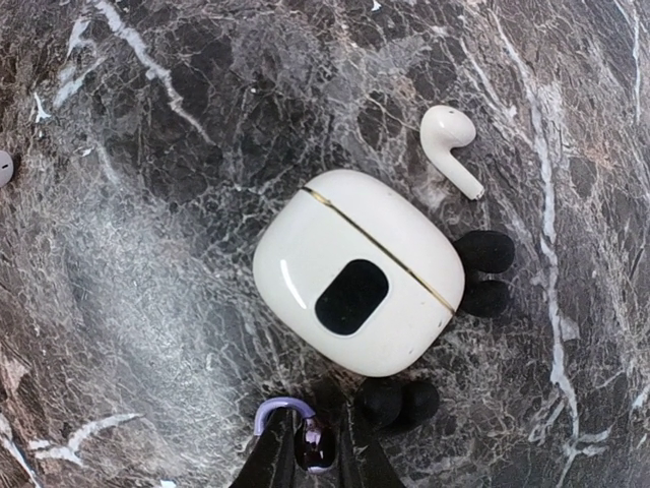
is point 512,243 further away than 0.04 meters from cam yes
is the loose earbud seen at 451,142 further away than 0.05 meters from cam yes
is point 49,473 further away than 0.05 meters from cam yes
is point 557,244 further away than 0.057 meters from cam yes
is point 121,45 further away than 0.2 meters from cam no
